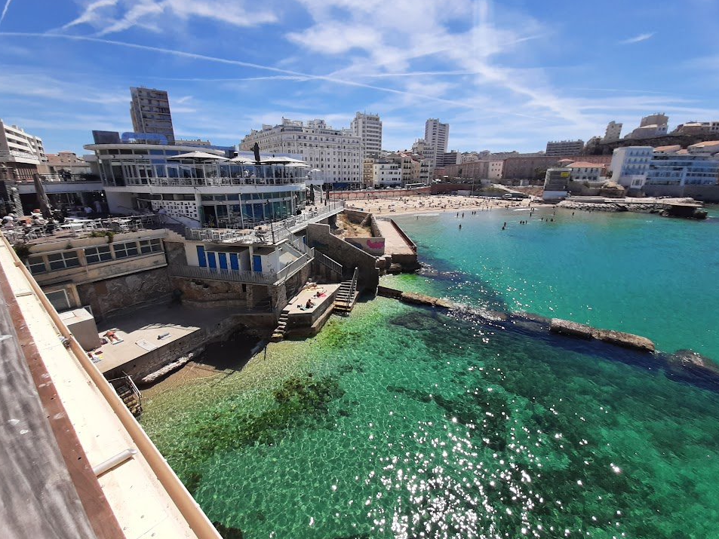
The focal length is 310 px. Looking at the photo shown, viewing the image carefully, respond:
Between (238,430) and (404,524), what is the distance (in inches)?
292

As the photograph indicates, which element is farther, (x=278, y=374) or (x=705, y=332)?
(x=705, y=332)

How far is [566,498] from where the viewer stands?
36.9ft

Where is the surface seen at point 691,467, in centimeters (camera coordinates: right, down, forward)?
(1313, 783, 1252)

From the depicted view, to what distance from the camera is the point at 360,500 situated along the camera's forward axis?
36.2ft

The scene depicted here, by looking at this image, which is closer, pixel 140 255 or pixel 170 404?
pixel 170 404

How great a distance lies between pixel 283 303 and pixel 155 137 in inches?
970

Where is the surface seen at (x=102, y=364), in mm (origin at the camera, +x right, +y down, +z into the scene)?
(-12046, 4444, 14382)

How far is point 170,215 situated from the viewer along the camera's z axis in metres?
24.3

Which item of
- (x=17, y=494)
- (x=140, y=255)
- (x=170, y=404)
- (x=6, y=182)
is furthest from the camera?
(x=6, y=182)

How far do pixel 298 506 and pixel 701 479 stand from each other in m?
15.2

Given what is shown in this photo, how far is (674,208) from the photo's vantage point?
253 ft

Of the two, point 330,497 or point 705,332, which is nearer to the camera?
point 330,497

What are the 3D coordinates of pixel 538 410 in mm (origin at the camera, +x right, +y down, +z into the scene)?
(8506, 6736, 14970)

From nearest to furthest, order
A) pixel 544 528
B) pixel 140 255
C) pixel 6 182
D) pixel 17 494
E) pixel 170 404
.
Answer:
pixel 17 494, pixel 544 528, pixel 170 404, pixel 140 255, pixel 6 182

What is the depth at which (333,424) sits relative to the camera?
13.9 metres

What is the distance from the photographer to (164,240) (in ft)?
68.6

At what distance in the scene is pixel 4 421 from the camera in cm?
235

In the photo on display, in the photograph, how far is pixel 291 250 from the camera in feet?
74.8

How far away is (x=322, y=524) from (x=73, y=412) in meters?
9.87

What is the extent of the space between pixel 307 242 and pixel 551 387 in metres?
21.2

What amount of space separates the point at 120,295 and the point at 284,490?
16193mm

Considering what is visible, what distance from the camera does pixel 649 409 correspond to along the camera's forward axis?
15.3m
